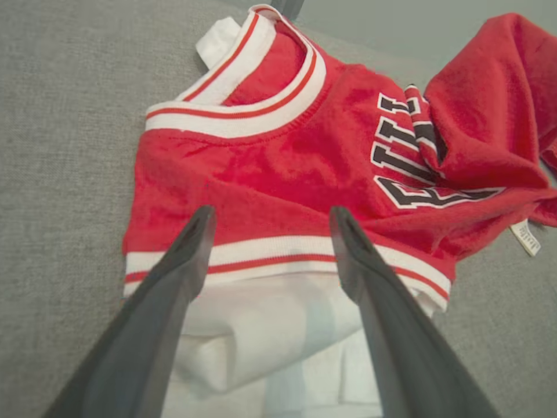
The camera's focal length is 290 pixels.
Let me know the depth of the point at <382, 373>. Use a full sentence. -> From the viewpoint of this photo, the point at <382, 373> is 6.5 cm away.
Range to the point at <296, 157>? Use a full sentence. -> In camera coordinates, the point at <296, 157> has a depth of 15.3 cm.
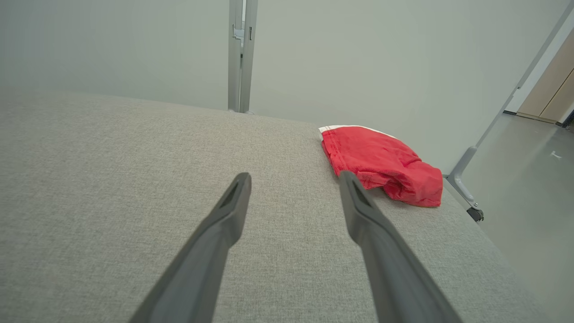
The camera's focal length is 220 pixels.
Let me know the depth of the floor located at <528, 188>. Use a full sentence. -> From the viewpoint of this photo, the floor located at <528, 188> is 150.3 cm away.
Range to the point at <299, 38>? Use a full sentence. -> In camera coordinates, the point at <299, 38> has a depth of 67.2 cm.
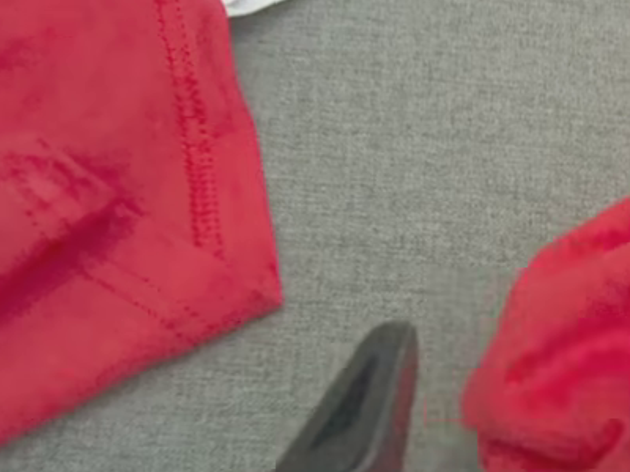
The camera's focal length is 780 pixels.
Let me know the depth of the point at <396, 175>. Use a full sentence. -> From the viewpoint of this photo, the point at <396, 175> is 19.4 cm away.
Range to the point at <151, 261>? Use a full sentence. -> In camera coordinates, the point at <151, 261> has a depth of 18.2 cm.
